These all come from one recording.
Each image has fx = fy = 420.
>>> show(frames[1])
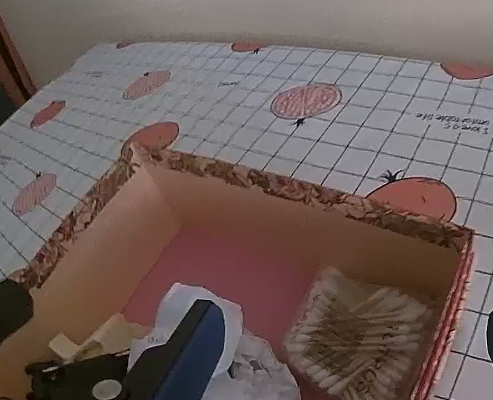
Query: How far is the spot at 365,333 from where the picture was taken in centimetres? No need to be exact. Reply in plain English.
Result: Close to 22 cm.
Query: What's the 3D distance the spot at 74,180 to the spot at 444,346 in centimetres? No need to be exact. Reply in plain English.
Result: Roughly 42 cm in a straight line.
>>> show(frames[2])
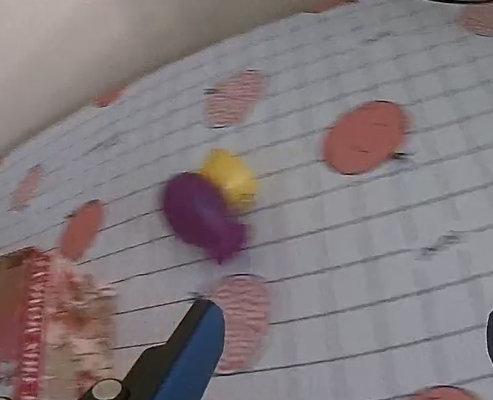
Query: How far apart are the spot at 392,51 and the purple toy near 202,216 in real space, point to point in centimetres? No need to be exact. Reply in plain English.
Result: Looks like 21 cm.
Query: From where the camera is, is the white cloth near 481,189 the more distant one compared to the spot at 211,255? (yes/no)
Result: no
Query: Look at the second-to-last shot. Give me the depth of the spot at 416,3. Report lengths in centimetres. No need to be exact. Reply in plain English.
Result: 40 cm or so.
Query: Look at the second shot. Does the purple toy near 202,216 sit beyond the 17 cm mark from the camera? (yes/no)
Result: yes
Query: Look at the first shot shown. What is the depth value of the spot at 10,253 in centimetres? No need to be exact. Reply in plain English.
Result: Depth: 40 cm.
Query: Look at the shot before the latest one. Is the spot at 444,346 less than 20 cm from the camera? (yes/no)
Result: yes
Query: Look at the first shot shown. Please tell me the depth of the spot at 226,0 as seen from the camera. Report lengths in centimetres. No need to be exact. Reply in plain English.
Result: Approximately 55 cm.
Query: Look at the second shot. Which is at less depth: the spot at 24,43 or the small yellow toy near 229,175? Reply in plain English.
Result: The small yellow toy near 229,175 is nearer the lens.
